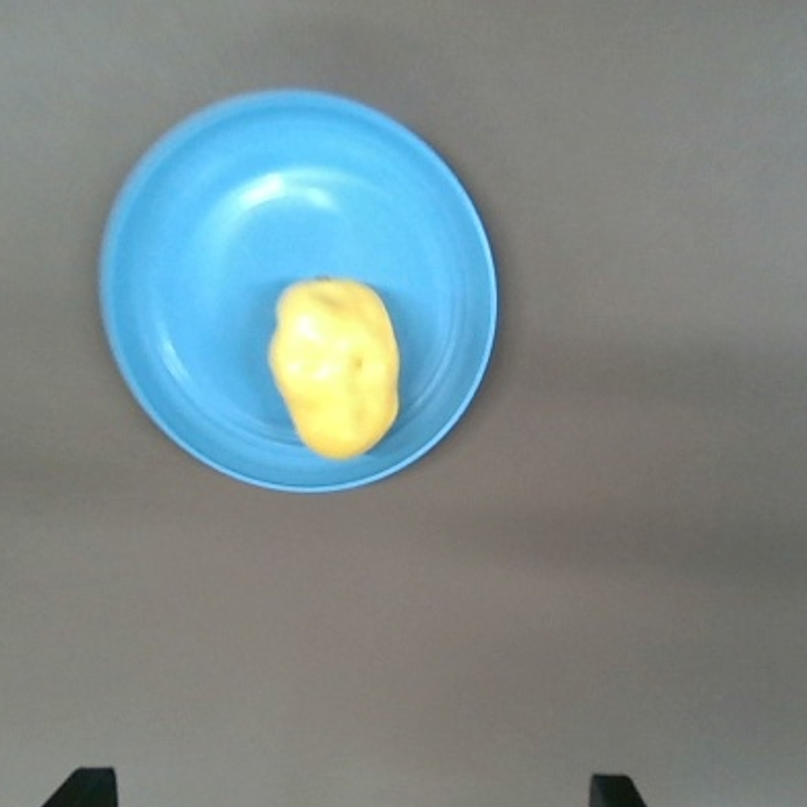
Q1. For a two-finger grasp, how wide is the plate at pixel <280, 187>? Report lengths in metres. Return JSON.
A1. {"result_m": 0.200}

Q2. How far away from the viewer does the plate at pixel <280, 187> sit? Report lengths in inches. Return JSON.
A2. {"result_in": 15.8}

